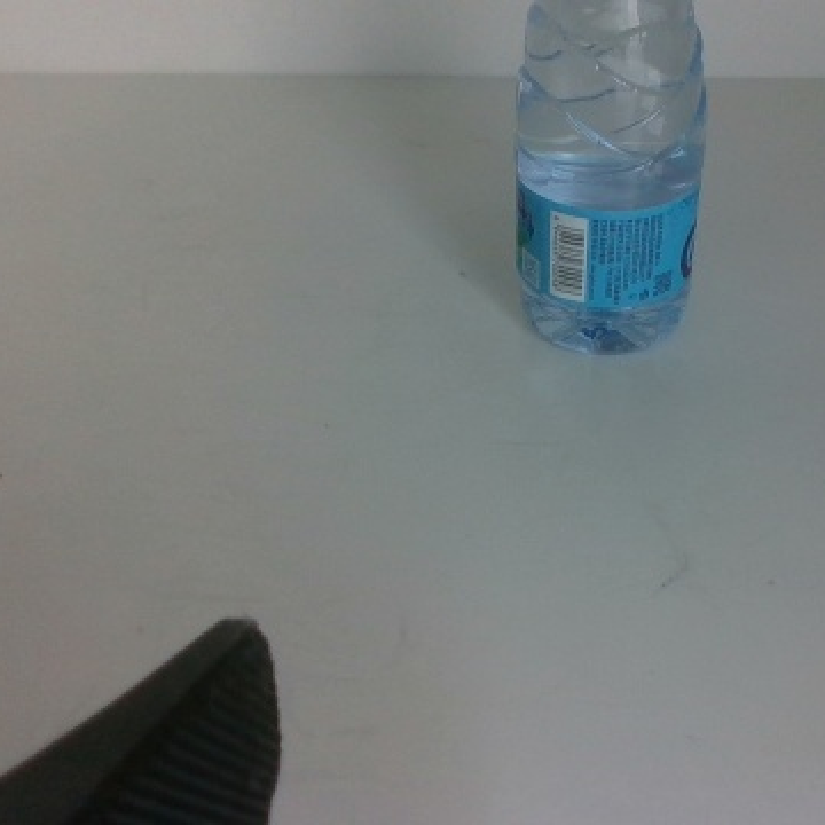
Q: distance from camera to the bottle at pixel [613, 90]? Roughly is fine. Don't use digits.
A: thirty-two centimetres
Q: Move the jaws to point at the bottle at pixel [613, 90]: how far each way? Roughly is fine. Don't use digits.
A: two centimetres to the right and five centimetres up
